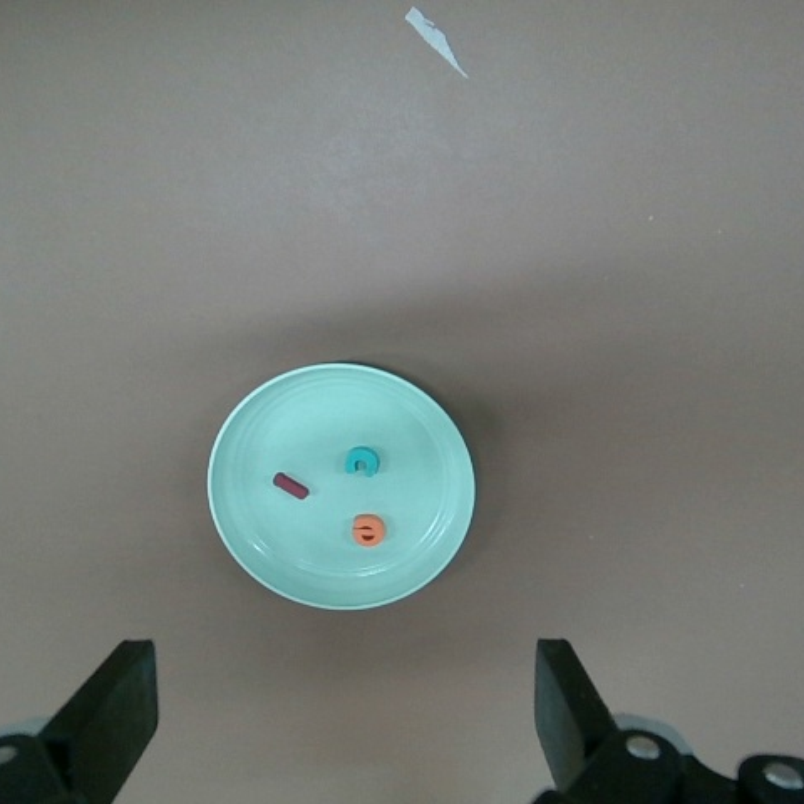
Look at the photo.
To face the blue plate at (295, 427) head-on, the hand should translate 60 millimetres to the left and 20 millimetres up.
